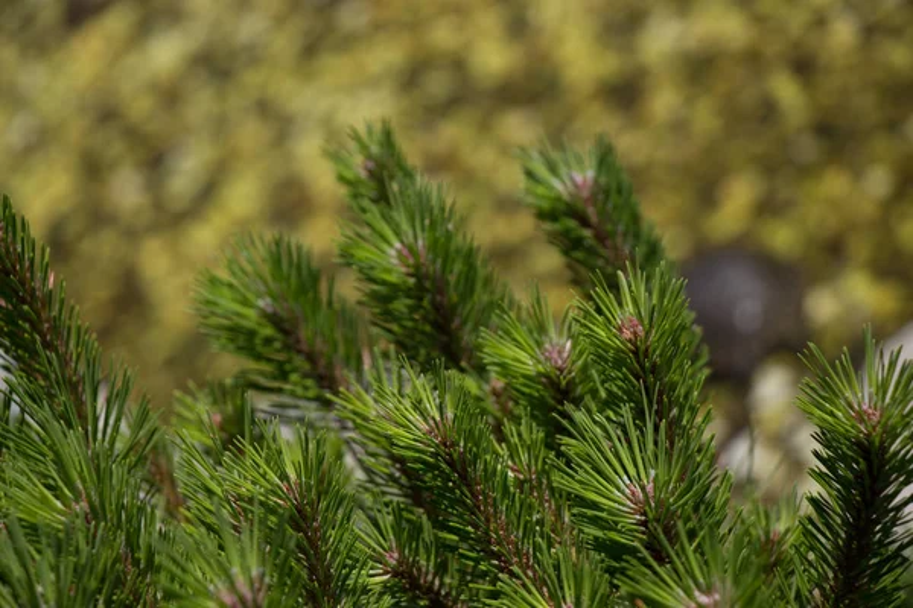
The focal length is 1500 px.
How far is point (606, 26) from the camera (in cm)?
237.5
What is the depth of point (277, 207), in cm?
240.9
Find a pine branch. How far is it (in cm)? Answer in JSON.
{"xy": [423, 277], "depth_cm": 108.8}
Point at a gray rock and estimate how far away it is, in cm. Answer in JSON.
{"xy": [746, 309], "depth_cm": 207.2}
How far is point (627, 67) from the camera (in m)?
2.35
